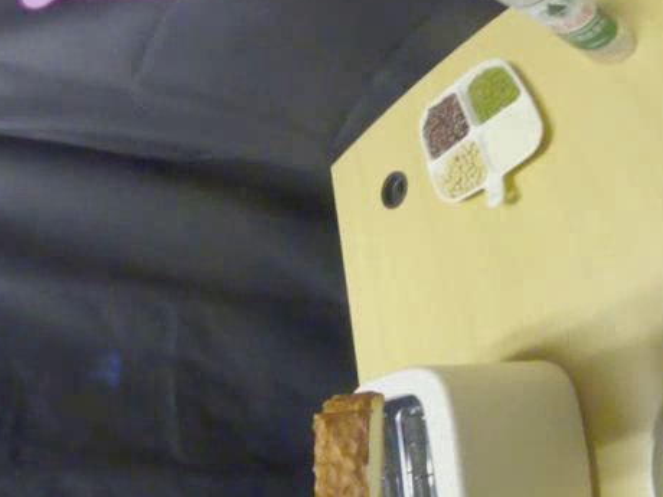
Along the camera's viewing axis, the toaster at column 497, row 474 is 24.7 cm out.
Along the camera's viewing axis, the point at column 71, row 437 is 58.7 cm out.
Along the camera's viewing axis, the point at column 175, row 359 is 71.1 cm out.
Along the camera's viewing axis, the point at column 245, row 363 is 76.3 cm out.
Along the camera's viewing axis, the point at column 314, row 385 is 80.0 cm out.
